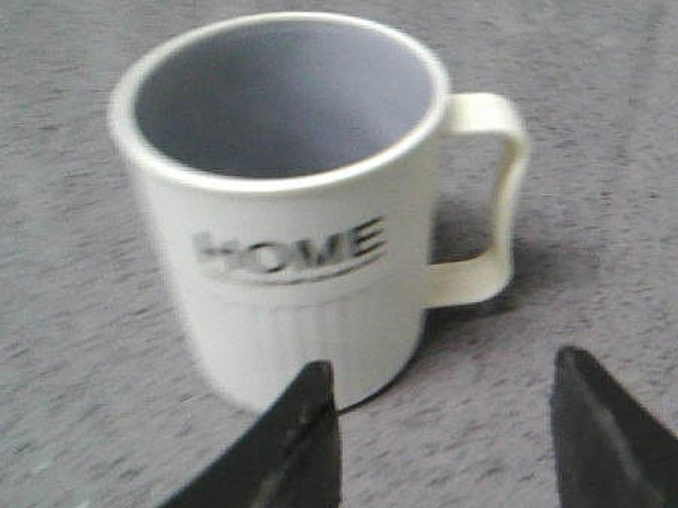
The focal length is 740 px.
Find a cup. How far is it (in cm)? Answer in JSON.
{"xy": [280, 137], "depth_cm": 24.5}
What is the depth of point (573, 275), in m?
0.279
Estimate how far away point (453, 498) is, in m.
0.212
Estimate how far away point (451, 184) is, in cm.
31.6
